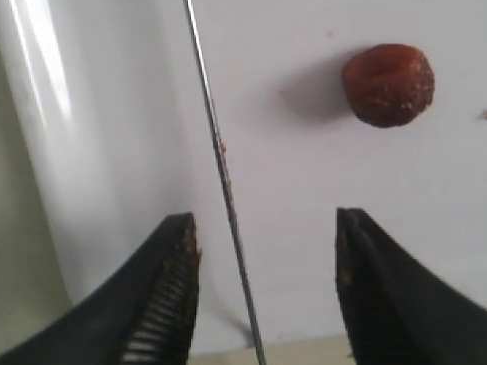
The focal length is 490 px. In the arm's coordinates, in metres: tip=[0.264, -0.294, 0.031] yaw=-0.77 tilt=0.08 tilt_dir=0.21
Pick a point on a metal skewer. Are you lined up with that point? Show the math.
Metal skewer: at (215, 134)
Where the gripper would land: (256, 180)
Error right in the picture ≈ -0.013 m
Error up in the picture ≈ 0.015 m
Picture right, in the arm's axes = (cos(yaw), sin(yaw)) = (cos(-0.77), sin(-0.77)) = (0.718, -0.696)
Picture up, in the arm's axes = (-sin(yaw), cos(yaw)) = (0.696, 0.718)
Move = error right × picture right + error up × picture up = -0.013 × (0.718, -0.696) + 0.015 × (0.696, 0.718) = (0.001, 0.020) m
Goal = tip + move = (0.264, -0.294) + (0.001, 0.020) = (0.265, -0.274) m
Length of the move = √(0.001² + 0.020²) = 0.02002 m
Lined up (within 0.02 m)? 0.02002 ≥ 0.02, so no
